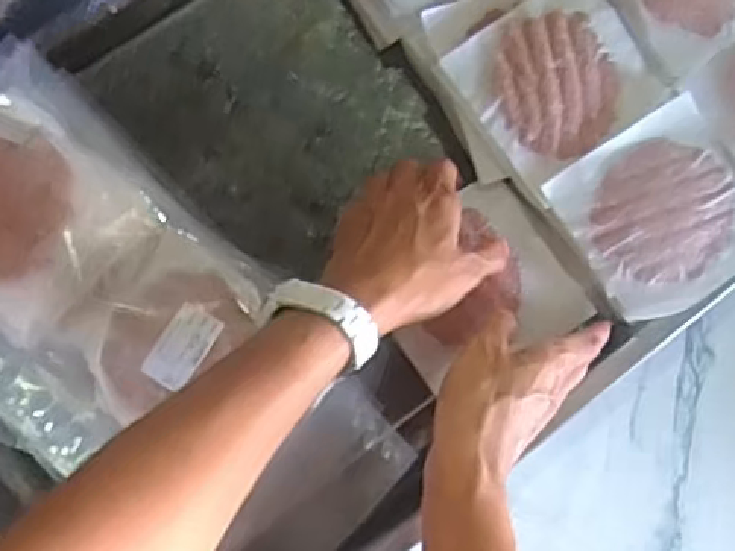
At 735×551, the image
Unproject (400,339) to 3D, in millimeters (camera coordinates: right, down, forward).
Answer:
(20, 37, 498)

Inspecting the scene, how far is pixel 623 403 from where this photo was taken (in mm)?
522

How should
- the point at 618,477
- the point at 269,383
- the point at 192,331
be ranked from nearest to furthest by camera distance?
the point at 269,383 < the point at 192,331 < the point at 618,477

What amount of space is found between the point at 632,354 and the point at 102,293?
1.002ft

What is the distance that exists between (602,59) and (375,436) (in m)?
0.261

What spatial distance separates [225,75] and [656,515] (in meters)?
0.384

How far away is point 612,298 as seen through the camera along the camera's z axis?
491 mm

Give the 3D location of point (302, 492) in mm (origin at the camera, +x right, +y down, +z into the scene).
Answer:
(-36, 125, 493)

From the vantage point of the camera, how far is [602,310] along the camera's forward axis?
504mm

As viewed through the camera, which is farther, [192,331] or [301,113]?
[301,113]

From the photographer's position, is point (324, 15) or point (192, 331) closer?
point (192, 331)

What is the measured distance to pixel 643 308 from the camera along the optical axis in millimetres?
486

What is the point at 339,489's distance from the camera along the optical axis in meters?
0.492

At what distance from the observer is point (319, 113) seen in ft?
1.753

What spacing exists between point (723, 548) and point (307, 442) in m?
0.271

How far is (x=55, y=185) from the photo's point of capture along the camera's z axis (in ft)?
1.559

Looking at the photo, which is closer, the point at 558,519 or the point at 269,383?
the point at 269,383

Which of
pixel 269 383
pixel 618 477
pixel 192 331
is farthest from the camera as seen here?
pixel 618 477

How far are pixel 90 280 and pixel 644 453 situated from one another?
0.346 meters

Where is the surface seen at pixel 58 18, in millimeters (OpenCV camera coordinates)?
(-179, -150, 513)

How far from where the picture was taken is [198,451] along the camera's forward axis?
31.4 centimetres

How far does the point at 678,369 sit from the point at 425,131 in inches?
8.74

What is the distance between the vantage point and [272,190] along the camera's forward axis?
1.734 ft
